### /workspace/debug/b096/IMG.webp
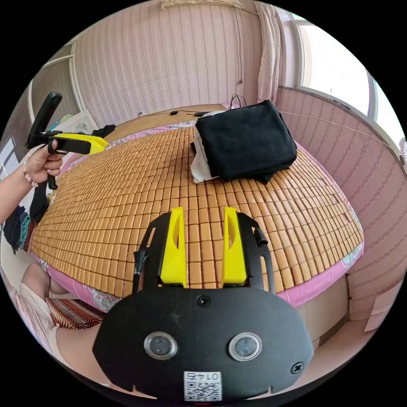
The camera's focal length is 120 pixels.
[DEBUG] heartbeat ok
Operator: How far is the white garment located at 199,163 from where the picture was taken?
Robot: 13.7 in.
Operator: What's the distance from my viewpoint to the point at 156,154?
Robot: 19.9 in.
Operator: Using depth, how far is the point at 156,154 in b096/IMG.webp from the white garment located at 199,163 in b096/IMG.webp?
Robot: 11.3 in.
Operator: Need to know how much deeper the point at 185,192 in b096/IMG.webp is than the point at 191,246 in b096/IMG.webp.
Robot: 3.7 in.
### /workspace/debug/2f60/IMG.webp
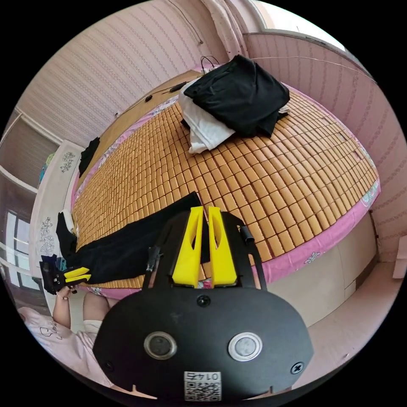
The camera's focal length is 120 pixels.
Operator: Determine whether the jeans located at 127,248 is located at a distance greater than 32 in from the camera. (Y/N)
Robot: N.
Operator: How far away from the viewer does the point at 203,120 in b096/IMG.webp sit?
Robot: 12.0 in.
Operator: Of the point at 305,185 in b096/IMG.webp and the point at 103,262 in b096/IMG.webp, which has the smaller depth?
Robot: The point at 103,262 in b096/IMG.webp.
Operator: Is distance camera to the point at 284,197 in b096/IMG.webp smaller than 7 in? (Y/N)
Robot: N.
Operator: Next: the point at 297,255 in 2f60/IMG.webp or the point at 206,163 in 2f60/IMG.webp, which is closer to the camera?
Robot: The point at 297,255 in 2f60/IMG.webp.
